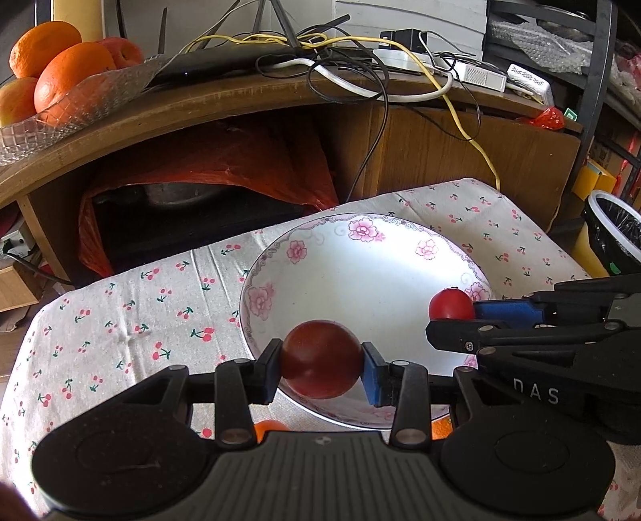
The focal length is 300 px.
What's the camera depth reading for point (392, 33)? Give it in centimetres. 38.4
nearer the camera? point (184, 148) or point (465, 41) point (184, 148)
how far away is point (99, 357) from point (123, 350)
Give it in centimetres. 2.5
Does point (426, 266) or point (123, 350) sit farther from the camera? point (426, 266)
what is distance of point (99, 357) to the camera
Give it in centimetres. 17.9
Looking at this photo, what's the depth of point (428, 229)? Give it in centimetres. 24.5
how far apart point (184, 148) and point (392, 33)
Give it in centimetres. 40.7
